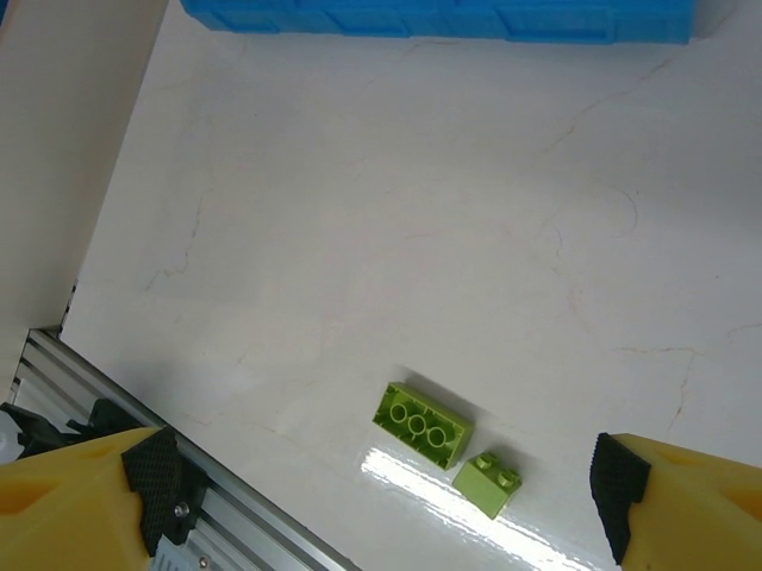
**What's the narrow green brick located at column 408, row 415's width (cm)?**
3.5 centimeters

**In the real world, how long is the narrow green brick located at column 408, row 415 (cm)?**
6.5 centimeters

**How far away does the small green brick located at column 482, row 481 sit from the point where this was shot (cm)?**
28.1 centimeters

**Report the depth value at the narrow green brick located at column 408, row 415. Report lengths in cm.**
32.4 centimeters

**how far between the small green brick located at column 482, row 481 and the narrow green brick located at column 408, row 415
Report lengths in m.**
0.066 meters

